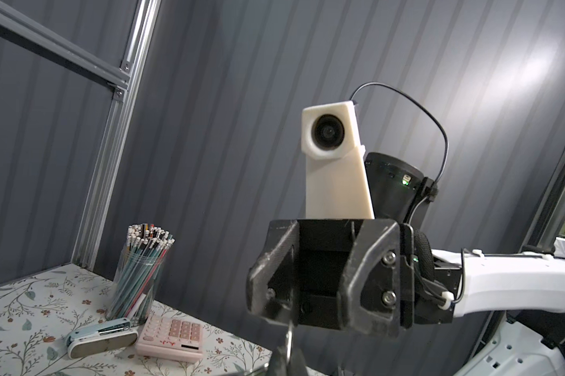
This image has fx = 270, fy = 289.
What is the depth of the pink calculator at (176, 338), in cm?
51.4
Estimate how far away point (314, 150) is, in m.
0.184
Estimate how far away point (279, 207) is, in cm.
66.8
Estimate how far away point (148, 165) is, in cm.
69.6
